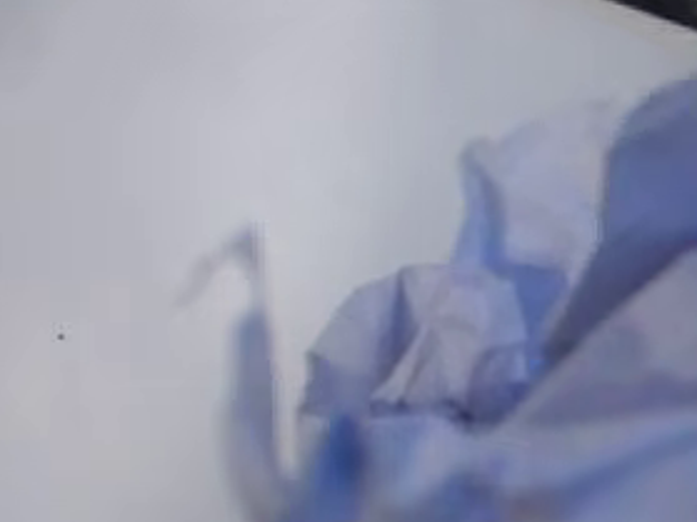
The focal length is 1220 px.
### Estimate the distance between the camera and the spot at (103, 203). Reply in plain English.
It's about 22.1 centimeters away.

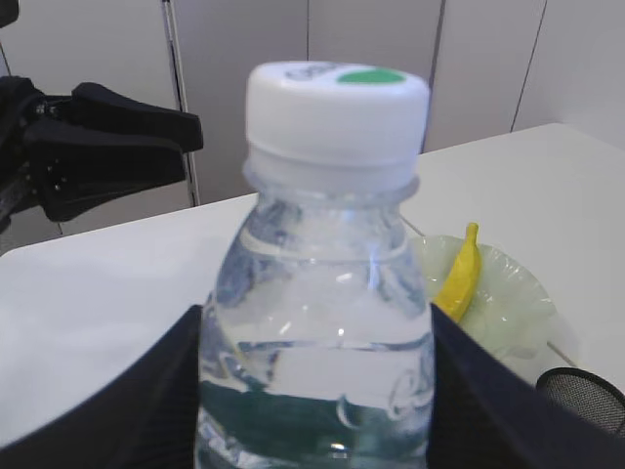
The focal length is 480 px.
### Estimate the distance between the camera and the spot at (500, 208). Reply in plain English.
It's about 85.3 centimeters away.

